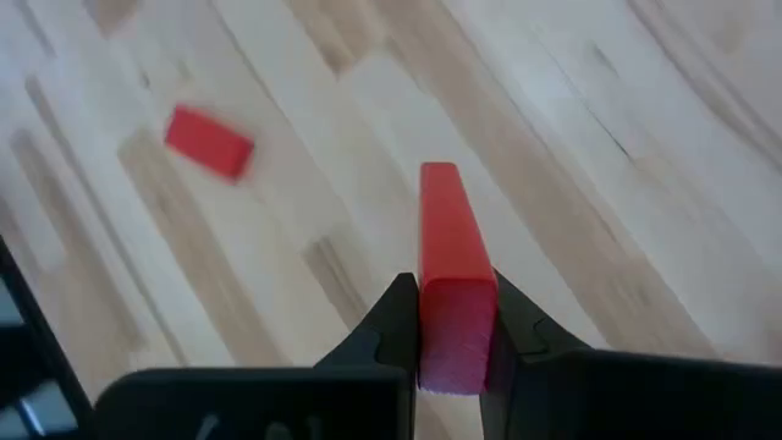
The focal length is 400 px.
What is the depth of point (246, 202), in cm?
27.8
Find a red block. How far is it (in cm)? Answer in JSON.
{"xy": [457, 306], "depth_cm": 7.7}
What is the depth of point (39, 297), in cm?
33.2
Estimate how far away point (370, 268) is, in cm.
25.5
